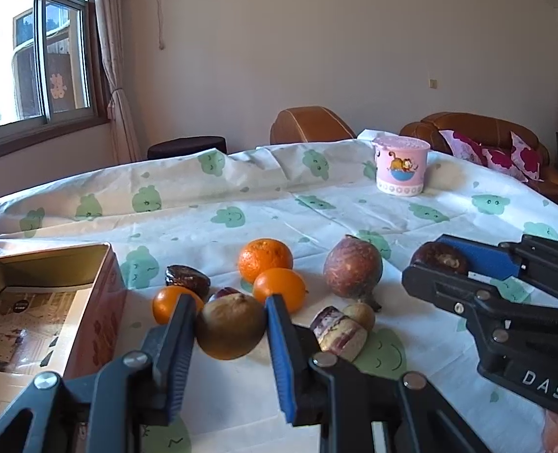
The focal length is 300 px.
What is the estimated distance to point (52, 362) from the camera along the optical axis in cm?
15.1

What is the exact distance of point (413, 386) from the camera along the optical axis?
6.8cm

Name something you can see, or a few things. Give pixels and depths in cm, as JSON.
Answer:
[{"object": "tin box", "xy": [8, 264], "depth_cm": 20.2}, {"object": "brown fruit", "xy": [231, 326], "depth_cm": 10.2}]

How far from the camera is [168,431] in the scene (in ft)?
0.41

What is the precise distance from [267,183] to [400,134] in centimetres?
247.5

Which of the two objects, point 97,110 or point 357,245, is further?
point 97,110

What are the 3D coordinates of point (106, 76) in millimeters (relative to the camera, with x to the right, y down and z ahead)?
(-1303, -1200, 1847)

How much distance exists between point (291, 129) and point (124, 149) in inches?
54.34

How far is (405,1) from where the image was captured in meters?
2.05

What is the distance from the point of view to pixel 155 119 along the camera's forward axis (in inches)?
91.95

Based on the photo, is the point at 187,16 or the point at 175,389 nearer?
the point at 175,389

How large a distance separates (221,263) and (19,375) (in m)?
0.21

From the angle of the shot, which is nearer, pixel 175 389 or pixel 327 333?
pixel 175 389

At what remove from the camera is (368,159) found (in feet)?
1.82

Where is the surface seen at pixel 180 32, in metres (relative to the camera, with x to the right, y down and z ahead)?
(-0.768, -1.661, 2.060)

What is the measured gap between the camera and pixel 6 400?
10.9cm

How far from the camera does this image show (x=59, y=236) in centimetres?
32.5

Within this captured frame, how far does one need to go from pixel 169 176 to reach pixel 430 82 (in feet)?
9.42
